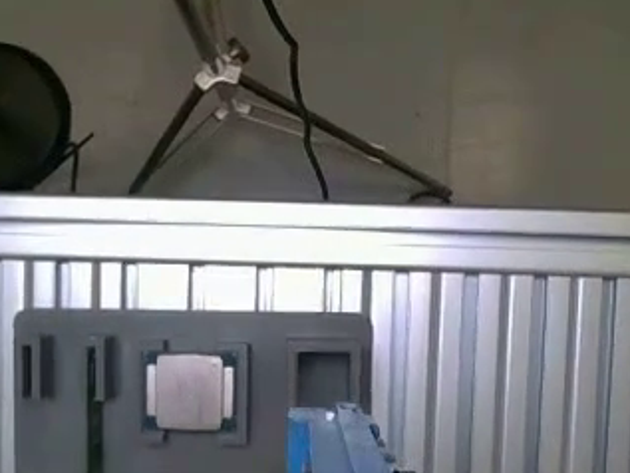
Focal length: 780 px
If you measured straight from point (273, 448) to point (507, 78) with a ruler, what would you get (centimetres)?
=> 100.1 centimetres
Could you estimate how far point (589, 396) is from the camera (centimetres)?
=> 45.0 centimetres
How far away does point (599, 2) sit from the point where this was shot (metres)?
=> 1.315 metres
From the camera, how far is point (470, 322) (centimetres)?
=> 45.5 centimetres
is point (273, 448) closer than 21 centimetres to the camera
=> No
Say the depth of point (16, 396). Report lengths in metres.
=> 0.415 metres
